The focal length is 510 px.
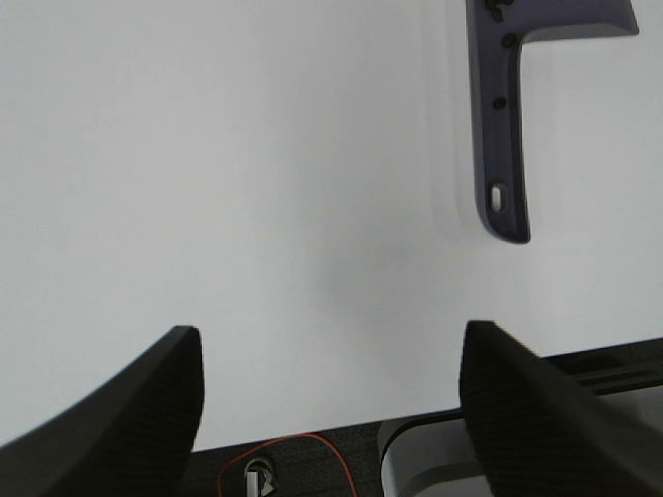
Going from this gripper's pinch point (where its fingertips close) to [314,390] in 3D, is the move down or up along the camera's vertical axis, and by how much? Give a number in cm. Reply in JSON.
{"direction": "down", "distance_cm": 8.0}

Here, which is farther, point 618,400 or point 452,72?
point 618,400

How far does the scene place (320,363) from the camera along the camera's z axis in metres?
0.35

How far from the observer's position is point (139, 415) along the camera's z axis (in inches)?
3.28

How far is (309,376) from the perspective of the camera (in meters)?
0.35

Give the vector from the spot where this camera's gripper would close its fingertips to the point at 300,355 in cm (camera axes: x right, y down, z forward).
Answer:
(-2.0, 5.8, 23.3)

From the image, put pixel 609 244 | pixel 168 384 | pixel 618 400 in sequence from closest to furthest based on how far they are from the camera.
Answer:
pixel 168 384, pixel 609 244, pixel 618 400

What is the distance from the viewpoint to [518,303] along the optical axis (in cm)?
34.7

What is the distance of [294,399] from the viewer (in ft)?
1.14

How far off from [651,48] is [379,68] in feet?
0.61

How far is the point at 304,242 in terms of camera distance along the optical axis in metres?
0.36

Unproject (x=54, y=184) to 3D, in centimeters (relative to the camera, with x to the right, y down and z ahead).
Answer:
(-19.9, -3.0, 37.4)

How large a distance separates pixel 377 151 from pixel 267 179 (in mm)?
81

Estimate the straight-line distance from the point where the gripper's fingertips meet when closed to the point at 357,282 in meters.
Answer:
0.24

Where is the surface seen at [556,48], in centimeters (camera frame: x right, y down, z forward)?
(15.8, -12.4, 36.0)

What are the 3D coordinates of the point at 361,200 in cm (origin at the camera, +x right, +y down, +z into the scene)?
(2.2, -1.8, 36.1)

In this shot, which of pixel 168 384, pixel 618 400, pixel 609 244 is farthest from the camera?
pixel 618 400

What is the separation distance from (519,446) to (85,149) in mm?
365

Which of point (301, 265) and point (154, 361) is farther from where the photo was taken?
point (301, 265)

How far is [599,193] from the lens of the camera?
1.156ft

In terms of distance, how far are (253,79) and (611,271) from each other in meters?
0.28

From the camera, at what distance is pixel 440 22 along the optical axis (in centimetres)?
36.5

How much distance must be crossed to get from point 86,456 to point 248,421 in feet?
0.97

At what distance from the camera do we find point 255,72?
370mm

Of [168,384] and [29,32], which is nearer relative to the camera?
[168,384]

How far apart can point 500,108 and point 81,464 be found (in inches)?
13.45

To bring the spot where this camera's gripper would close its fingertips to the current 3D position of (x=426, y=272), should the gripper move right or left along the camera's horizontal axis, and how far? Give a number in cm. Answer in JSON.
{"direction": "right", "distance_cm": 6.7}
